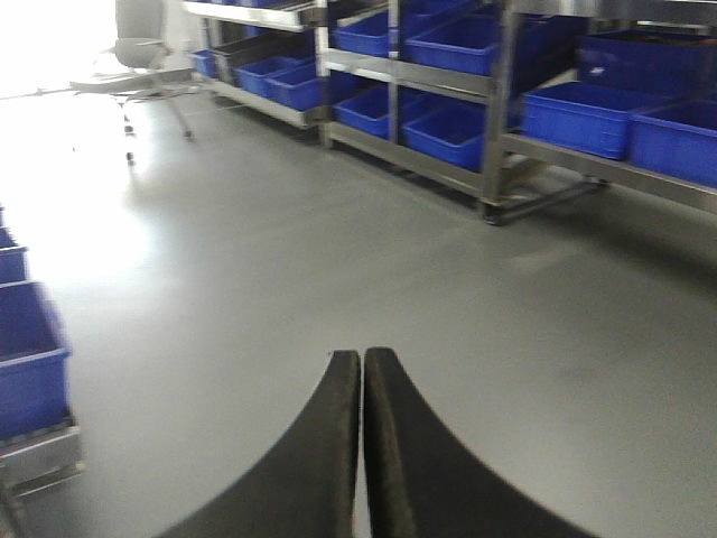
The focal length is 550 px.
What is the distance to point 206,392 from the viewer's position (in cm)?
152.3

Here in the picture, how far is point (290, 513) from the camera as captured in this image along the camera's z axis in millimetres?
62

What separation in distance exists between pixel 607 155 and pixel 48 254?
219.5cm

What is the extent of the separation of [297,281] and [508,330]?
2.506 ft

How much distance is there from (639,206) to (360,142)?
1.456 meters

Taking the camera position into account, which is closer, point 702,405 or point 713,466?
point 713,466

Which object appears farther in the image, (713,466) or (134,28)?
(134,28)

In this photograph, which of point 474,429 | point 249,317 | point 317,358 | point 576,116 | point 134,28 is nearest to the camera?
point 474,429

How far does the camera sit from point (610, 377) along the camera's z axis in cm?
152.1

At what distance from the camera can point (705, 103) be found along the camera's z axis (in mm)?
1916

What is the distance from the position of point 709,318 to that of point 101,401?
1.811m

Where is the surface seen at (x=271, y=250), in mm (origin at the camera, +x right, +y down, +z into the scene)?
(-350, -1, 2264)

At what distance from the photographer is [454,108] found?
285.3 cm

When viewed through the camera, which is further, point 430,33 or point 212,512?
point 430,33

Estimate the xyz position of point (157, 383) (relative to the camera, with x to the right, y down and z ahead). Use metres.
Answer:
(-0.560, 0.373, 1.564)

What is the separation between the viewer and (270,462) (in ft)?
0.250

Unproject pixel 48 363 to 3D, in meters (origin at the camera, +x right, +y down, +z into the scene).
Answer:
(-0.659, 0.242, 1.196)

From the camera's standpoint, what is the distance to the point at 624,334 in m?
1.685

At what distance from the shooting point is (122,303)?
76.66 inches

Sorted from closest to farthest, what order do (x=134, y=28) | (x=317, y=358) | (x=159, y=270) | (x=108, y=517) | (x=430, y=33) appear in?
(x=108, y=517) → (x=317, y=358) → (x=159, y=270) → (x=430, y=33) → (x=134, y=28)

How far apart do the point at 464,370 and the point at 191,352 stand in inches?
32.05

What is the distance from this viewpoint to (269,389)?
4.994 feet

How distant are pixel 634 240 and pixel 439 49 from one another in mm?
1125
